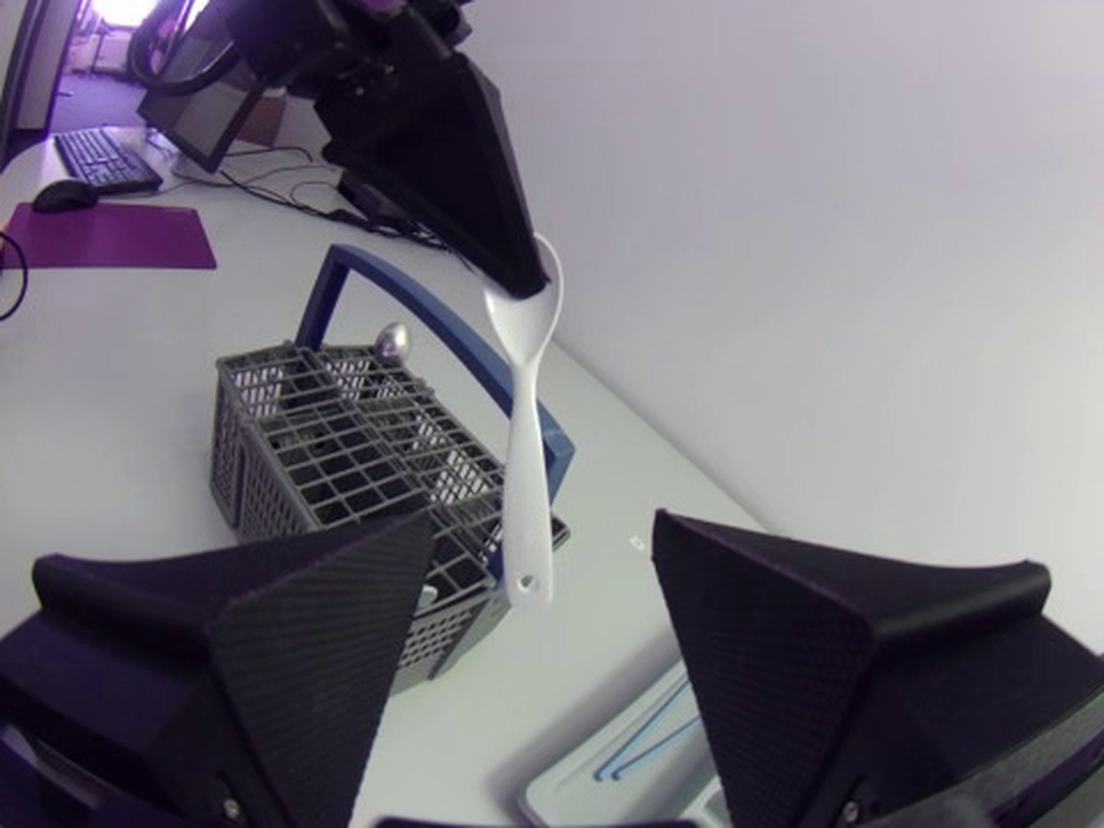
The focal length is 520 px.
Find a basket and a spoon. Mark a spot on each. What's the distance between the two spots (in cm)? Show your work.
Basket: at (343, 449), depth: about 29.0 cm
Spoon: at (520, 318), depth: about 17.7 cm
Offset in the image plane: about 12.6 cm
Depth offset = 29.0 - 17.7 = 11.3 cm
Distance = sqrt(offset in the image plane^2 + depth offset^2) = sqrt(12.6^2 + 11.3^2) = 16.9 cm
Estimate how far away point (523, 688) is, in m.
0.334
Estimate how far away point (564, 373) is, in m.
0.848
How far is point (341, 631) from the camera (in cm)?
6.4
